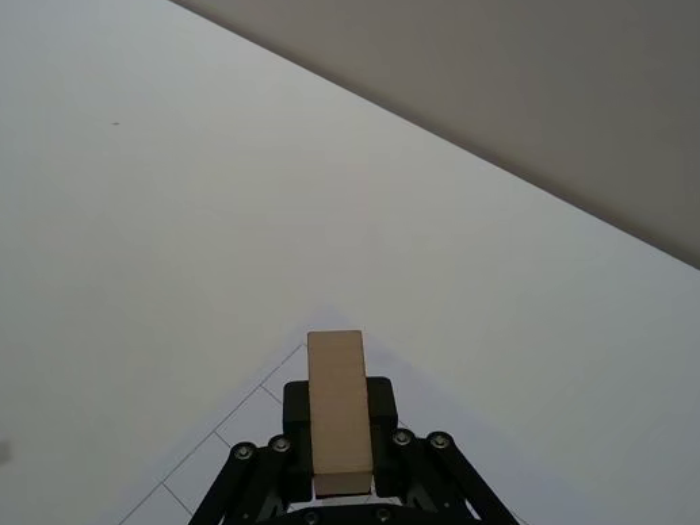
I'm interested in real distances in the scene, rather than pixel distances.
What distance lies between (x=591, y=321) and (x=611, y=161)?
0.094 metres

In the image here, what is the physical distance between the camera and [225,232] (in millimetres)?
330

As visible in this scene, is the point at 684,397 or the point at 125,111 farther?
the point at 125,111

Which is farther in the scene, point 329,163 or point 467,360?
point 329,163

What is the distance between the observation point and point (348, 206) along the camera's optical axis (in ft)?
1.122

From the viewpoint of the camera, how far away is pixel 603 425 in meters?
0.269

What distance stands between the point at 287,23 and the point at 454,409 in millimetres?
310

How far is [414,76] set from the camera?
1.199 feet

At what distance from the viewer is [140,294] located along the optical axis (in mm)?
304

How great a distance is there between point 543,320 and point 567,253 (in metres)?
0.049

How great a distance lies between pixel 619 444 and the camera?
0.264 m

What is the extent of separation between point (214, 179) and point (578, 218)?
235mm

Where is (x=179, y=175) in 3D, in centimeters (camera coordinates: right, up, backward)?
(-11.6, 5.9, -35.5)

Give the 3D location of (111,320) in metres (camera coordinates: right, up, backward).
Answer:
(-0.135, -0.033, -0.294)

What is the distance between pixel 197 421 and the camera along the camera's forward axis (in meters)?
0.264

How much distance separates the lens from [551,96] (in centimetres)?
31.2
